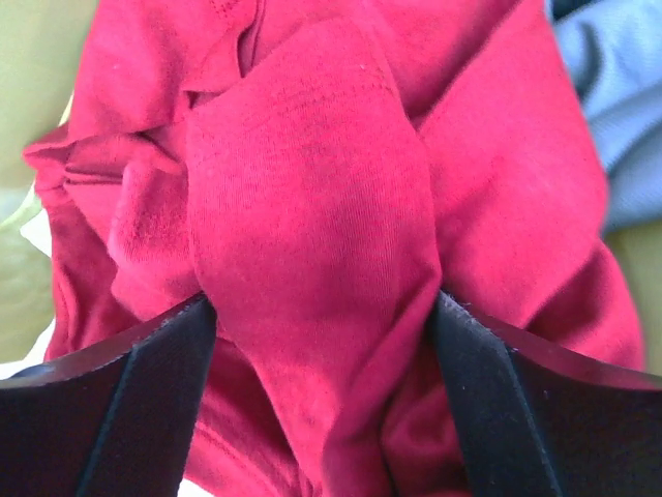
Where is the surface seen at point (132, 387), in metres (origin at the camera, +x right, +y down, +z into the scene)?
(-0.042, 0.031, 0.086)

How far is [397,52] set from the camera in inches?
6.49

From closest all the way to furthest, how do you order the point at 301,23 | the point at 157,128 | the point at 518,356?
the point at 518,356 → the point at 301,23 → the point at 157,128

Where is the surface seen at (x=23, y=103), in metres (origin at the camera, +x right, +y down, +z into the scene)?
(-0.143, -0.068, 0.187)

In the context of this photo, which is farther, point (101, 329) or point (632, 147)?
point (101, 329)

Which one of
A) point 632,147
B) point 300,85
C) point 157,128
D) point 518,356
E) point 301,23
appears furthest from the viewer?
point 157,128

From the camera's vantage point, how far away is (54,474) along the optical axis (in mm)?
65

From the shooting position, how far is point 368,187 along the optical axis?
12.5cm

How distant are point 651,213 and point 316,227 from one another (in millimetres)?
119

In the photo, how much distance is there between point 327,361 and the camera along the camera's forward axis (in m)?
0.132

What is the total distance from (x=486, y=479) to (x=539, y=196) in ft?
0.281

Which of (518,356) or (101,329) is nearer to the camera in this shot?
(518,356)

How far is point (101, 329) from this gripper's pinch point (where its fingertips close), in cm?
11.1

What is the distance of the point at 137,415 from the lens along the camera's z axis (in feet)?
0.288

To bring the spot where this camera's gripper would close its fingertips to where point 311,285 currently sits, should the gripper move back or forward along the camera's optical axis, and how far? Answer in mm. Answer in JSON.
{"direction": "back", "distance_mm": 19}

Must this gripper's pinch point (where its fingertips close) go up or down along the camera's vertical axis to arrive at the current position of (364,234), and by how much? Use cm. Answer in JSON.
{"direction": "up", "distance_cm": 2.4}

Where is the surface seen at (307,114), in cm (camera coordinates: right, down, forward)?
(-0.6, -4.1, 12.5)

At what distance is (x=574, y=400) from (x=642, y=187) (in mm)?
114

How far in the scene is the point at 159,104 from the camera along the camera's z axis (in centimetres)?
19.9

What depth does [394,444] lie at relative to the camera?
0.132 meters

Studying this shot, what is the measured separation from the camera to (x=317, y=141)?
0.125 m

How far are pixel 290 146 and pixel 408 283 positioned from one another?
58mm

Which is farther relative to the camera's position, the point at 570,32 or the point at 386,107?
the point at 570,32

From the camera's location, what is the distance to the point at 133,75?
19.2 centimetres

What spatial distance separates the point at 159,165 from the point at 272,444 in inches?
5.61

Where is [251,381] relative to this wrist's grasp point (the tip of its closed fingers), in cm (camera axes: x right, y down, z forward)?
(-2.8, 3.2, 0.6)

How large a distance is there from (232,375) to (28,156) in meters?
0.159
